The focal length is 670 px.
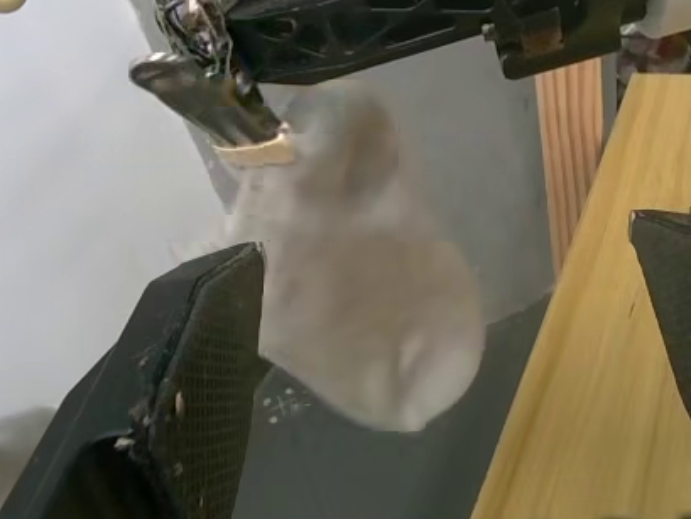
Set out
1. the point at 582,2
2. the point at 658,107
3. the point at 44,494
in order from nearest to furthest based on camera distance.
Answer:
the point at 44,494 < the point at 582,2 < the point at 658,107

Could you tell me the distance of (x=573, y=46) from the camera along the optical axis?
0.135 m

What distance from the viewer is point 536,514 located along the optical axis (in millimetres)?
335

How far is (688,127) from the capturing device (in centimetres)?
54.0

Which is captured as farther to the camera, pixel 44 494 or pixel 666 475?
pixel 666 475

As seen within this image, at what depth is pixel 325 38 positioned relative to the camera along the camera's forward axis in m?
0.132

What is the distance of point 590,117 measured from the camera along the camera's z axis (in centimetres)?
55.3

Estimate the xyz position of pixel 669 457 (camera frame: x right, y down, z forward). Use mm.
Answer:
(160, 97, 326)

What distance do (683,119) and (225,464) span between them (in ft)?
1.895

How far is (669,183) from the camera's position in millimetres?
491

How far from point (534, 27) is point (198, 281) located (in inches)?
3.36

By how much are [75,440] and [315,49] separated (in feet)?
0.303

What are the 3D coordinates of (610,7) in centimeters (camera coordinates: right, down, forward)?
(5.4, -5.1, 12.8)

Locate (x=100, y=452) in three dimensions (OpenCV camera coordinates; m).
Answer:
(-0.022, 0.018, 0.066)

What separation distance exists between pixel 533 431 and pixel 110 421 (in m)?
0.333

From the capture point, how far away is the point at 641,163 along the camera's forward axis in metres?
0.524

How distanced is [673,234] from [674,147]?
1.632 feet

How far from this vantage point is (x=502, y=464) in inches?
14.21

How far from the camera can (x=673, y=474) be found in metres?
0.320

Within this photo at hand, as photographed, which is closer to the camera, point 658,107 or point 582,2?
point 582,2

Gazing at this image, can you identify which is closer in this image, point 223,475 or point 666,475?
point 223,475

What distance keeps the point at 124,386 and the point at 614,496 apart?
1.024 feet

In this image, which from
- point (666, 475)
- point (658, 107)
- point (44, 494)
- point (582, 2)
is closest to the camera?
point (44, 494)
